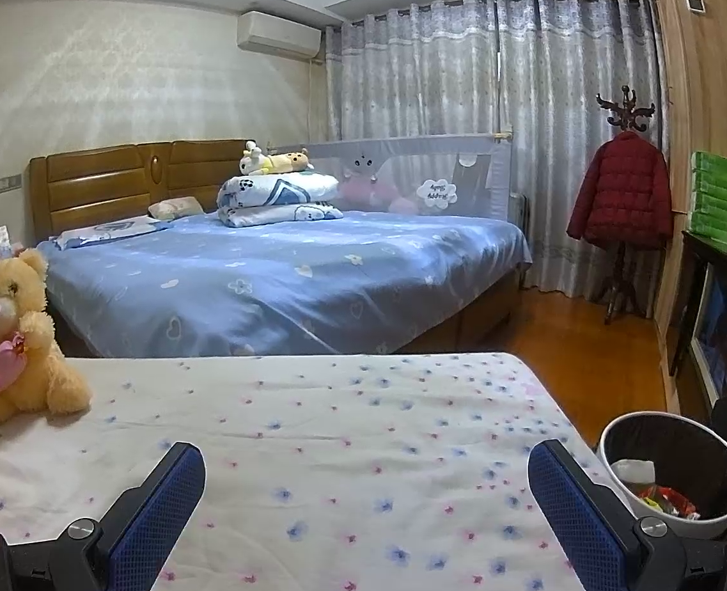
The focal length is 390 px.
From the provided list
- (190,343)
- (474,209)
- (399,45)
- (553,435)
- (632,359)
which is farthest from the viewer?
(399,45)

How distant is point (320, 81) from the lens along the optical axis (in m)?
2.972

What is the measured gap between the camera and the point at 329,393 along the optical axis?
1.406 feet

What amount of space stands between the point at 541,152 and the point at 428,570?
2.518m

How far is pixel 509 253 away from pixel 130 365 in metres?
1.494

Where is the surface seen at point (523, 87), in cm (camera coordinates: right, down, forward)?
(99.6, -134.0, 221.3)

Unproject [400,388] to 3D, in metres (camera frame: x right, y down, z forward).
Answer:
(0.041, 0.101, 0.436)

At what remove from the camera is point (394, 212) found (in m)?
2.226

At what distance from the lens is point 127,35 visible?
172.1cm

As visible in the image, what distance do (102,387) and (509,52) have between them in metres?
2.772

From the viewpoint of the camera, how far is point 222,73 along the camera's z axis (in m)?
2.297

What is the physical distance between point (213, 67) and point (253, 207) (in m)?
1.282

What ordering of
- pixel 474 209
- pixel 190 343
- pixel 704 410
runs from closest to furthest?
pixel 190 343 → pixel 704 410 → pixel 474 209

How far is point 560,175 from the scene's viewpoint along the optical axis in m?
2.208

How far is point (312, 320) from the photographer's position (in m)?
0.702

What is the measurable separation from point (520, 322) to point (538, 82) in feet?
5.017

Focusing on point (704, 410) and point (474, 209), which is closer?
point (704, 410)

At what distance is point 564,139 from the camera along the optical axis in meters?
2.143

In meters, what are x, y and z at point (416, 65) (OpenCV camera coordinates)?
(0.376, -1.682, 2.621)

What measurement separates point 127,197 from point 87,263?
3.318 feet

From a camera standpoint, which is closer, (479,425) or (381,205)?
(479,425)

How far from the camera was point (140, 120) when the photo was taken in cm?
192.9

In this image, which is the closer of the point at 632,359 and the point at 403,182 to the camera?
the point at 632,359
